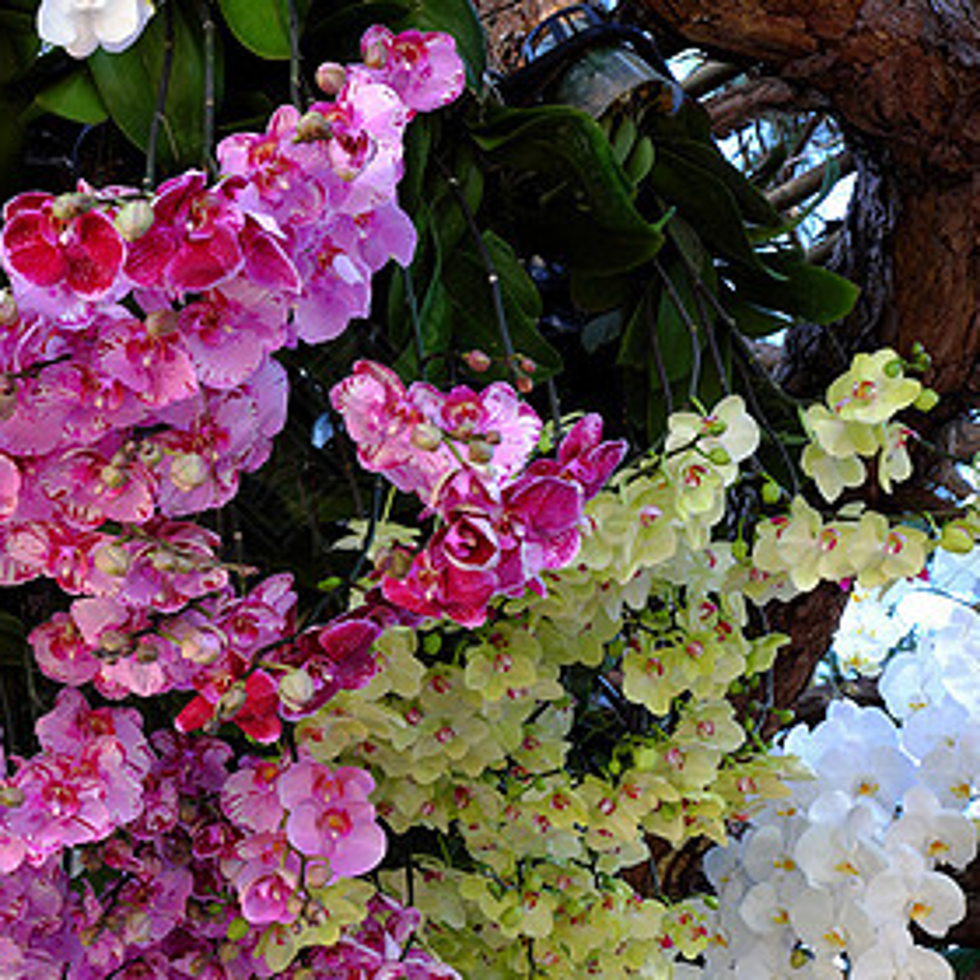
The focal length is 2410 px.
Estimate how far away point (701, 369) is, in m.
1.956
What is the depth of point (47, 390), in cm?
142.7
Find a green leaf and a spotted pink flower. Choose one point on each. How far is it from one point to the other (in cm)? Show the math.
Green leaf: pixel (568, 190), depth ≈ 186.5 cm
Spotted pink flower: pixel (61, 246), depth ≈ 134.0 cm
Offset in the image plane ≈ 37.1 cm
Depth offset = 186.5 − 134.0 = 52.5 cm
Total distance = √(offset in the image plane² + depth offset²) = √(37.1² + 52.5²) = 64.3 cm
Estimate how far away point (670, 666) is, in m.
1.964
